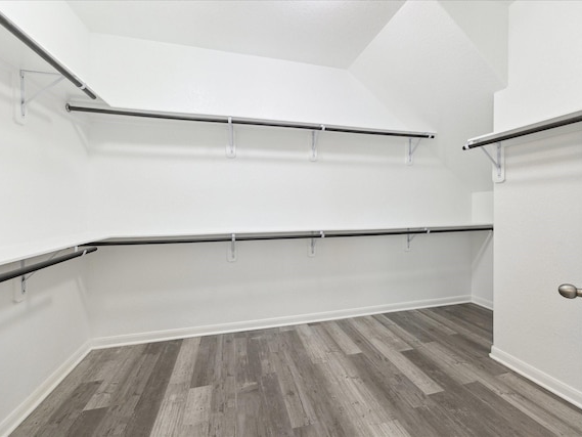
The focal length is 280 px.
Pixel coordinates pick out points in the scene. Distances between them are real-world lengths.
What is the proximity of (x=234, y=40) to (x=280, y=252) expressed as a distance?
163cm

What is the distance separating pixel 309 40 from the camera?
201 centimetres

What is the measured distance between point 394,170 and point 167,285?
2163 mm

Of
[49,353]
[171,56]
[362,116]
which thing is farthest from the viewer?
[362,116]

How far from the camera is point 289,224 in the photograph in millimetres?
2327

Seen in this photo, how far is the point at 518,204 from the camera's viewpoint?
1634 millimetres

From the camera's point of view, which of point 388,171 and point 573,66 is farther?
point 388,171

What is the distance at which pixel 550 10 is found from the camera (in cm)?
142

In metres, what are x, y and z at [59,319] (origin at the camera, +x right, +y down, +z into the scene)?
(-1.36, 0.60, 1.69)

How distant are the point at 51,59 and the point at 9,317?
1.15 m

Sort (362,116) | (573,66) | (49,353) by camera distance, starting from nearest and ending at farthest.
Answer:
(573,66)
(49,353)
(362,116)

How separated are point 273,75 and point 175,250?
1.58 m

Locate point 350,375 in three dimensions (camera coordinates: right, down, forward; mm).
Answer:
(355, 928, 1650)

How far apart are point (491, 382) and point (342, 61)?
96.3 inches

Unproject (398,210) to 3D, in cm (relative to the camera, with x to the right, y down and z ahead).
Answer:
(101, -8, 258)

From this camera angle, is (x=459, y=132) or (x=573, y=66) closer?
(x=573, y=66)

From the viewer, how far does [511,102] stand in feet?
5.42

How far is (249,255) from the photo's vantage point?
229 centimetres

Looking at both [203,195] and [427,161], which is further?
[427,161]

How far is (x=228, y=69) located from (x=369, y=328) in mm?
2343

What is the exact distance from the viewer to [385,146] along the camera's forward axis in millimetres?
2528

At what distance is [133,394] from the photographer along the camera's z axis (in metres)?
1.53

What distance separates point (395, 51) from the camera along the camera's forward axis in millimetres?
1972
